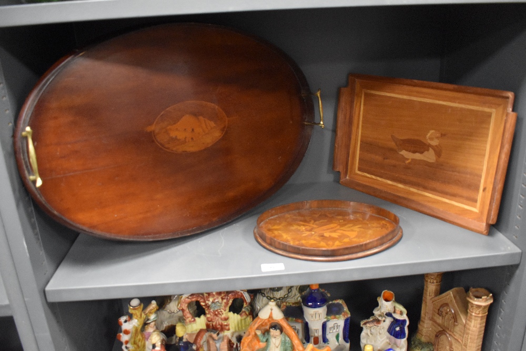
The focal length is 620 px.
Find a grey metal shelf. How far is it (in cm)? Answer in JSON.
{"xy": [248, 256], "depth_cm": 121.7}
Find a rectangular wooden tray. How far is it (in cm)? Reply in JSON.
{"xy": [426, 145], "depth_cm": 132.9}
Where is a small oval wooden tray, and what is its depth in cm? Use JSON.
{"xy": [327, 229], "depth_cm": 129.3}
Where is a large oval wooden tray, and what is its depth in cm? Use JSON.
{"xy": [163, 131], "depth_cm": 120.4}
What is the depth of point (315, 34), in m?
1.415
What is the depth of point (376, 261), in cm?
118.4
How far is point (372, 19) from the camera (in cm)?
142.1
